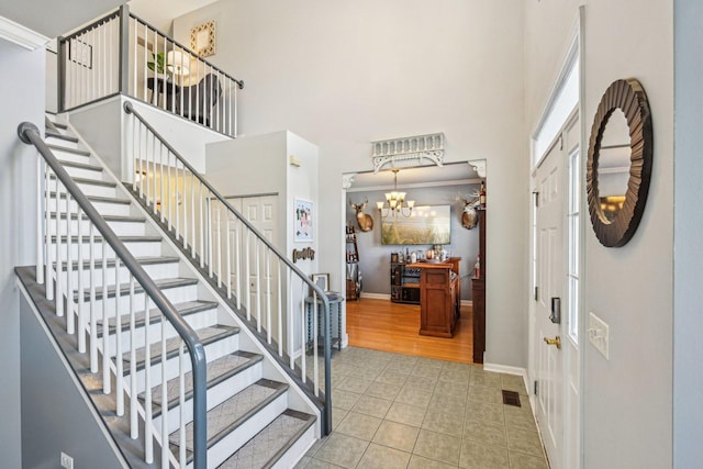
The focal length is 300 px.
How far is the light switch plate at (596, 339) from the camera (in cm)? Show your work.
Edges: (589, 312), (608, 360)
Real size ≈ 18.4 cm
Apparent size = √((608 - 589)² + (360 - 312)²) = 52 px
Distance from the camera = focal length · real size / apparent size = 300 · 18.4 / 52 = 106.2 cm
